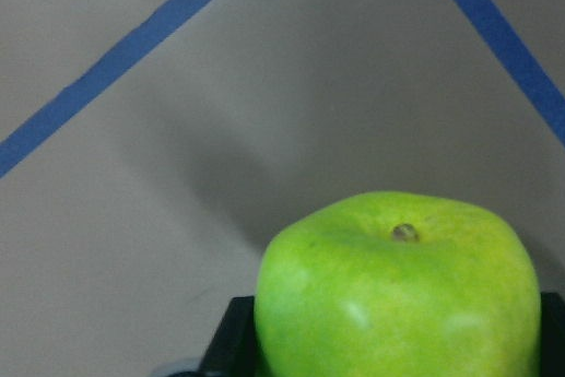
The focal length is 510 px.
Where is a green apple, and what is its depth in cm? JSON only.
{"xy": [391, 291], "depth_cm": 12.3}
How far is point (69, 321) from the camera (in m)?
0.189
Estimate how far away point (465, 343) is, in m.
0.120
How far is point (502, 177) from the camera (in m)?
0.176
